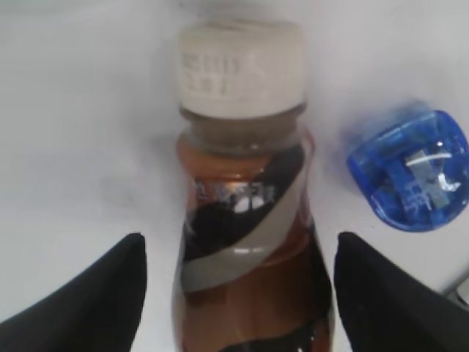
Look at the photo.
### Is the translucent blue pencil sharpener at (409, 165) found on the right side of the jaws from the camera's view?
yep

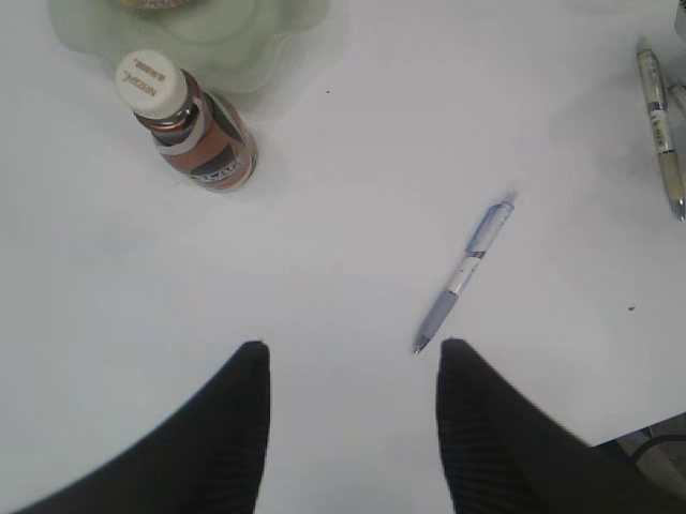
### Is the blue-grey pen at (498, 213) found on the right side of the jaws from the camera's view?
yep

